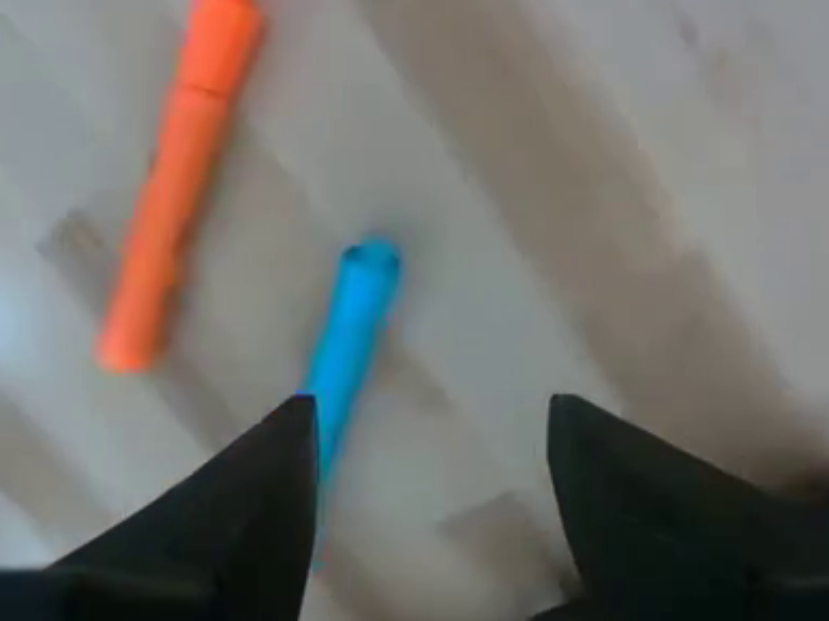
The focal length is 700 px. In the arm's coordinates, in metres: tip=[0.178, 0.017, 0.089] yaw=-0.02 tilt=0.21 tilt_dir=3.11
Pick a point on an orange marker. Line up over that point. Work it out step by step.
Orange marker: at (219, 41)
Where the gripper would land: (477, 242)
Offset right in the image: about -0.071 m
Offset up in the image: about 0.055 m
Image right, in the arm's axes = (cos(yaw), sin(yaw)) = (cos(-0.02), sin(-0.02)) = (1.000, -0.020)
Image up, in the arm's axes = (-sin(yaw), cos(yaw)) = (0.020, 1.000)
Move = offset right * image right + offset up * image up = -0.071 * (1.000, -0.020) + 0.055 * (0.020, 1.000) = (-0.070, 0.056) m
Target = tip + move = (0.178, 0.017) + (-0.070, 0.056) = (0.108, 0.073) m
Length of the move = sqrt((-0.070)^2 + 0.056^2) = 0.090 m
Lined up before the move (within 0.02 m)? 0.090 >= 0.02, so no
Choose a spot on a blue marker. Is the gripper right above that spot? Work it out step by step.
Blue marker: at (371, 262)
Where the gripper would land: (477, 242)
Offset right in the image: about -0.029 m
Offset up in the image: about -0.005 m
Image right, in the arm's axes = (cos(yaw), sin(yaw)) = (cos(-0.02), sin(-0.02)) = (1.000, -0.020)
Image up, in the arm's axes = (-sin(yaw), cos(yaw)) = (0.020, 1.000)
Move = offset right * image right + offset up * image up = -0.029 * (1.000, -0.020) + (-0.005) * (0.020, 1.000) = (-0.029, -0.004) m
Target = tip + move = (0.178, 0.017) + (-0.029, -0.004) = (0.149, 0.013) m
Length of the move = sqrt((-0.029)^2 + (-0.004)^2) = 0.029 m
Lined up (within 0.02 m)? 0.029 >= 0.02, so no
